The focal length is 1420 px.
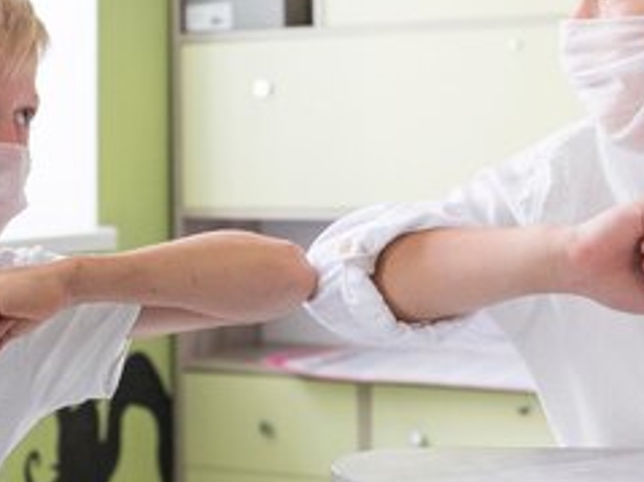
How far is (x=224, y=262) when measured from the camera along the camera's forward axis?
4.01 ft

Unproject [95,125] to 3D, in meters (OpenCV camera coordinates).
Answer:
(-0.47, -0.24, 2.95)

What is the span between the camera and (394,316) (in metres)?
1.23

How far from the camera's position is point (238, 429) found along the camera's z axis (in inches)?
122

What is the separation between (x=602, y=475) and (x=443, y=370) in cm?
193

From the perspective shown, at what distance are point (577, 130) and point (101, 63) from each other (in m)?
1.77

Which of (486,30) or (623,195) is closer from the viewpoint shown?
(623,195)

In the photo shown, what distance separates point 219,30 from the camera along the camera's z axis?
3137mm

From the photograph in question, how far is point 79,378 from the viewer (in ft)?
4.14

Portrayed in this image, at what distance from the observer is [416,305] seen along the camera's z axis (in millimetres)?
1224

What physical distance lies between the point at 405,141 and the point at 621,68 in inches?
68.2

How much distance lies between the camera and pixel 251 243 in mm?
1245

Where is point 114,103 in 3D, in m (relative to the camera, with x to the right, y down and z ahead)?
(-0.44, -0.29, 3.01)

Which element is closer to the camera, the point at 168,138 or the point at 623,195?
the point at 623,195

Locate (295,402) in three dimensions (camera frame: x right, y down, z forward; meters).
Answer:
(-0.06, 0.35, 3.04)

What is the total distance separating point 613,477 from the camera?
998 mm

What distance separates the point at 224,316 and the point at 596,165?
38 cm

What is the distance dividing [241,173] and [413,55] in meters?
0.48

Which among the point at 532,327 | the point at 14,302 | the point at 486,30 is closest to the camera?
the point at 14,302

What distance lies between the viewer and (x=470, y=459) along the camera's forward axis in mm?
1063

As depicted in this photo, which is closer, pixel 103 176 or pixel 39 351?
pixel 39 351

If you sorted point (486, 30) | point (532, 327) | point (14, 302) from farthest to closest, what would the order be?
point (486, 30) > point (532, 327) > point (14, 302)

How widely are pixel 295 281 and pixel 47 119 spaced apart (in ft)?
6.16
